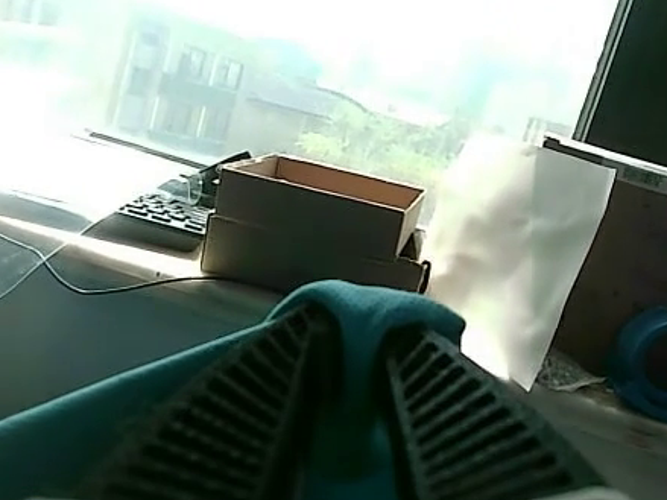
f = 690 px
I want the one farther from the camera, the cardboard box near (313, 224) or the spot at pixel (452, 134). The spot at pixel (452, 134)
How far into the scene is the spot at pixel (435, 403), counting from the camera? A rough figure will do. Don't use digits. One hundred three millimetres
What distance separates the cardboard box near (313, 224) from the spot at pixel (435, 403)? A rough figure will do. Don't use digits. Five hundred four millimetres
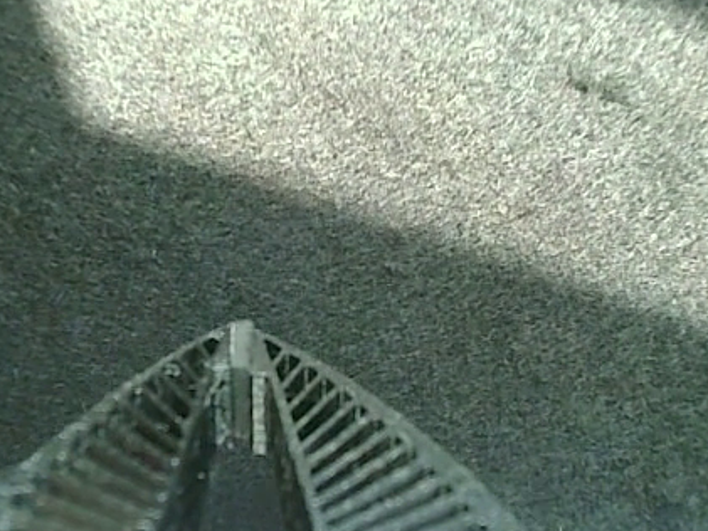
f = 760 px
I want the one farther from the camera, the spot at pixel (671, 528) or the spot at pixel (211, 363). The spot at pixel (671, 528)
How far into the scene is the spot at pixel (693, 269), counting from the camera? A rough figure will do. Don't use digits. One hundred sixty-four millimetres
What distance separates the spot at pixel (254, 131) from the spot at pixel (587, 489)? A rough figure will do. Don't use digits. One hundred two millimetres
